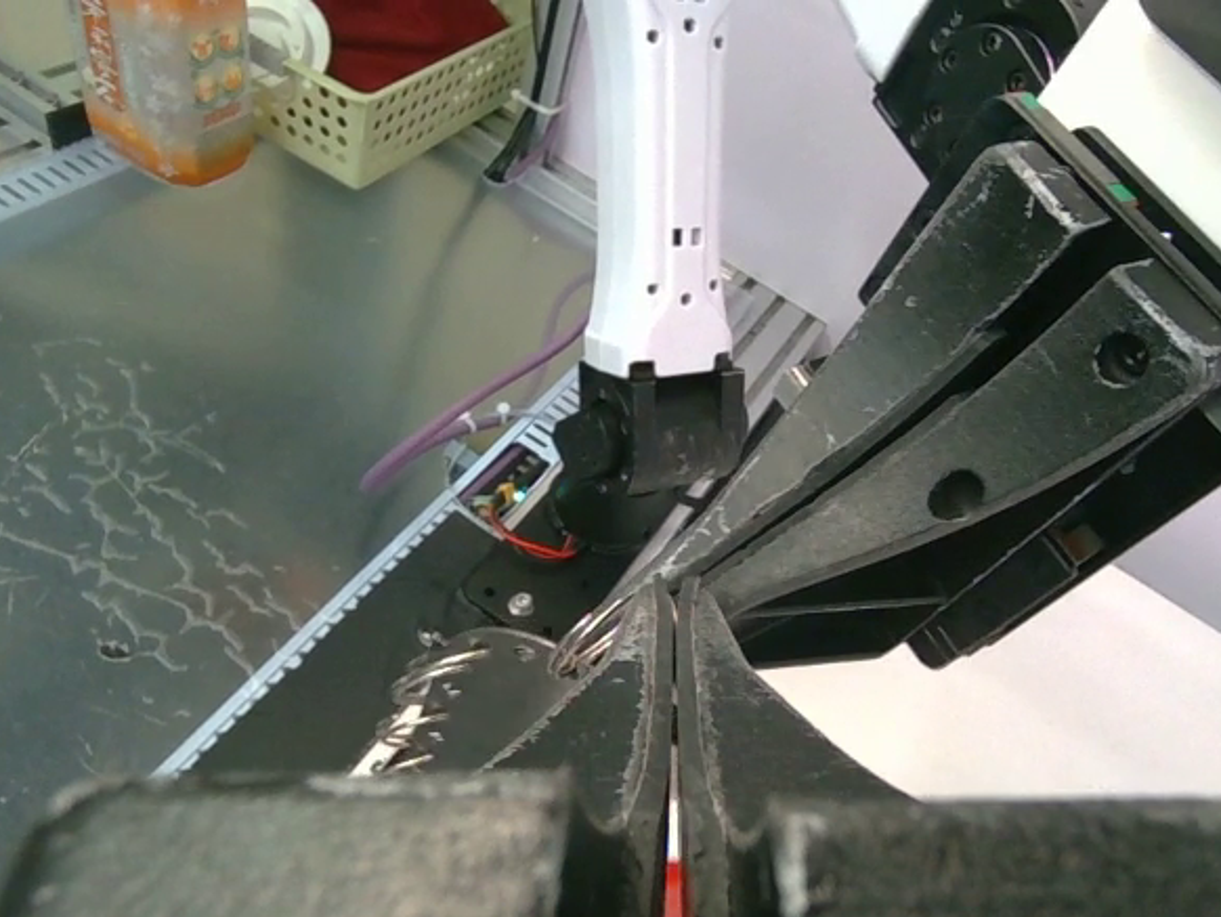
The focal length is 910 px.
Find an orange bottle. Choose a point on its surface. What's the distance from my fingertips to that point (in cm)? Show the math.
Where the fingertips would meet: pixel (675, 606), depth ≈ 14.9 cm
Orange bottle: pixel (162, 47), depth ≈ 54.7 cm
Ahead = object depth - fingertip depth = 54.7 - 14.9 = 39.8 cm
Right of the fingertips ≈ -31.8 cm
Down from the fingertips ≈ -29.6 cm
Straight-line distance = √(ahead² + right² + down²) = √(39.8² + (-31.8)² + (-29.6)²) = 58.9 cm
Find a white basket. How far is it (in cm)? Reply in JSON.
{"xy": [353, 131], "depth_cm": 64.2}
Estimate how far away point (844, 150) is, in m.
0.687
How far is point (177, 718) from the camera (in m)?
0.425
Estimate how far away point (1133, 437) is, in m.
0.134
